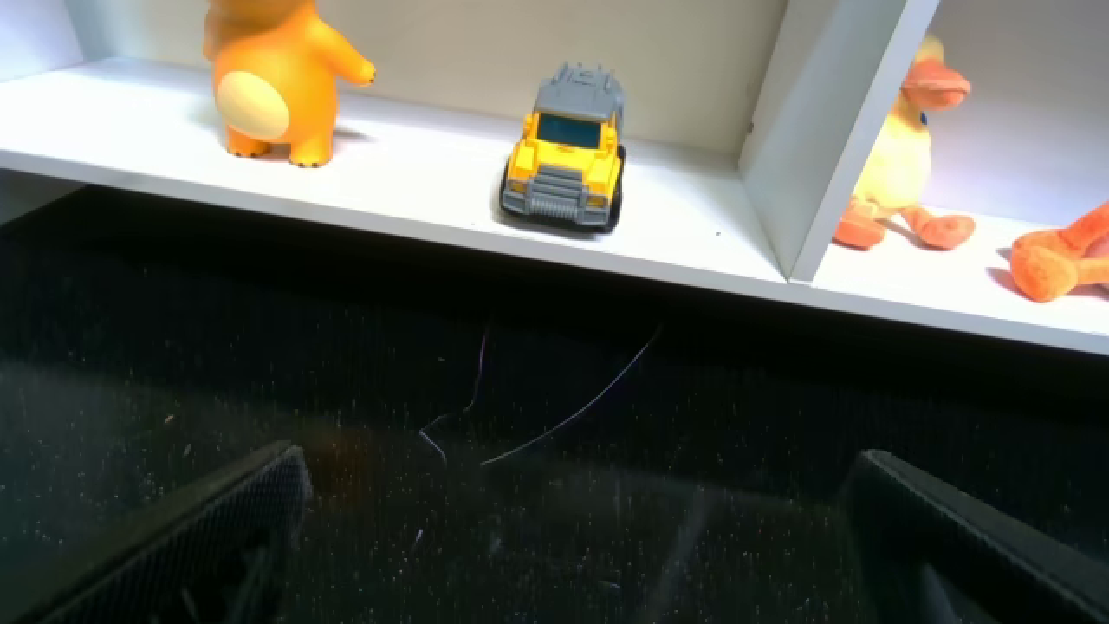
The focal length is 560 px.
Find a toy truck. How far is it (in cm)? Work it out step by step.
Location: (564, 172)
Endpoints: (523, 135), (623, 154)
Size in the image = √((623 − 523)² + (154 − 135)²) = 102 px
Actual size ≈ 5.4 cm
Distance = focal length × actual size / size in the image = 560 × 5.4 / 102 = 29.6 cm
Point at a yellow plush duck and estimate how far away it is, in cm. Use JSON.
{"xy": [888, 193], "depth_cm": 33.3}
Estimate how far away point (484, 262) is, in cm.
45.9
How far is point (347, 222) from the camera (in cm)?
30.5
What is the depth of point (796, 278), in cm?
29.2
